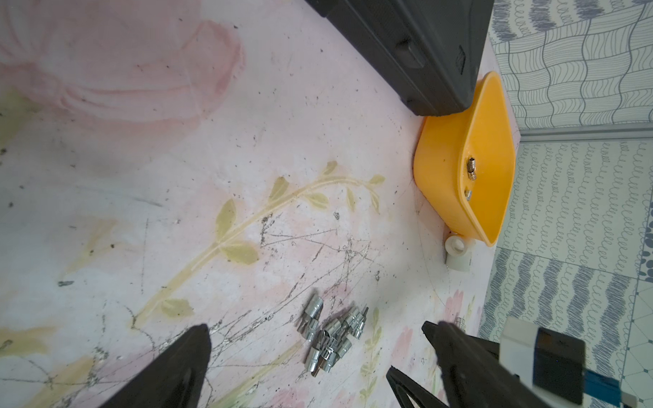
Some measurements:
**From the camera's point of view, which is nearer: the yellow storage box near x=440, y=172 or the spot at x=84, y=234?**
spot at x=84, y=234

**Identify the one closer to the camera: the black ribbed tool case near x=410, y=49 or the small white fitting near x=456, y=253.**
black ribbed tool case

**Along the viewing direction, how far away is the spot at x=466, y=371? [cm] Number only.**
7.9

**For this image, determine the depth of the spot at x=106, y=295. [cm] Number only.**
12.5

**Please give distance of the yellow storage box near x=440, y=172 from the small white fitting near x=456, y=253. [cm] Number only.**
19.1

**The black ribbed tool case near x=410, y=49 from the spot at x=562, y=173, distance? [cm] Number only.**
79.4

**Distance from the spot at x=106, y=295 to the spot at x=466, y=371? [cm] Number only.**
16.8

